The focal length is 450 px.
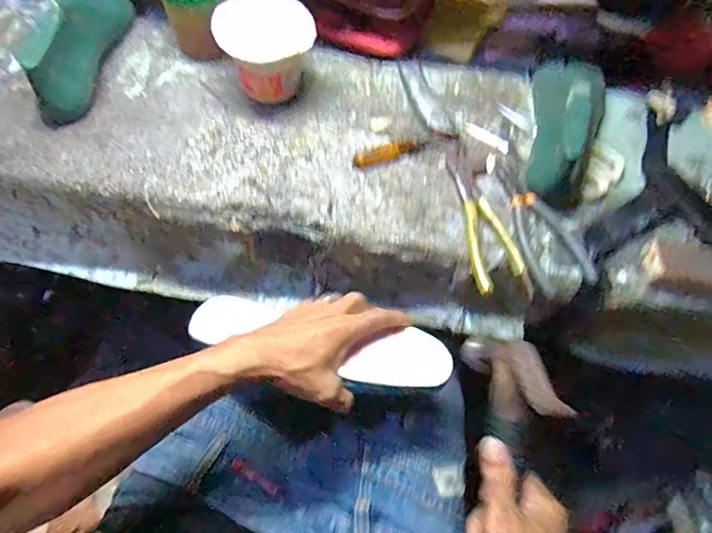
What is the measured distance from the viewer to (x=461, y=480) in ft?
1.681

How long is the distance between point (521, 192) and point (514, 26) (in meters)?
0.294

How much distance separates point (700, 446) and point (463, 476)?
555 mm

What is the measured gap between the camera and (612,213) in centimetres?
53.7

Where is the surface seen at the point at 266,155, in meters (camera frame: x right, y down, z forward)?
(-0.108, -0.134, 0.533)

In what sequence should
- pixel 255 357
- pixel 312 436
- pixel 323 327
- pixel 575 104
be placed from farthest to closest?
pixel 312 436, pixel 575 104, pixel 323 327, pixel 255 357

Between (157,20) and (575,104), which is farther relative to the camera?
(157,20)

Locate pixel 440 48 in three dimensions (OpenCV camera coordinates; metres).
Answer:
(0.117, -0.305, 0.627)

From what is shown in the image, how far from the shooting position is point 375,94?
23.43 inches

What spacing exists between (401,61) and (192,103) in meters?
0.287

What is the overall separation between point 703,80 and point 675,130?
7.8cm

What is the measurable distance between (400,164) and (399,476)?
0.350 m

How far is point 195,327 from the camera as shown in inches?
19.96

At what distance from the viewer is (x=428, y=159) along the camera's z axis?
0.551m

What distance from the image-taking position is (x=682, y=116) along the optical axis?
63.4cm

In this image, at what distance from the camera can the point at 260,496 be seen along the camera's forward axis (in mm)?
501

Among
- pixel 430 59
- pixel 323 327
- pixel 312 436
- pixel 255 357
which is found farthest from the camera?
pixel 430 59

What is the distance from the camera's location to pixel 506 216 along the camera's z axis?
519mm

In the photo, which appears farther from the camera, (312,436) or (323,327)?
(312,436)

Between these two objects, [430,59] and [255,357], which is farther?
[430,59]

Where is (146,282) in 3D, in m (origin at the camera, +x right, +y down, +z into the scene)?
(-0.275, 0.021, 0.581)

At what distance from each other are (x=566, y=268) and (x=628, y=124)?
246 mm

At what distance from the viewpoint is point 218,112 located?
55.4 centimetres
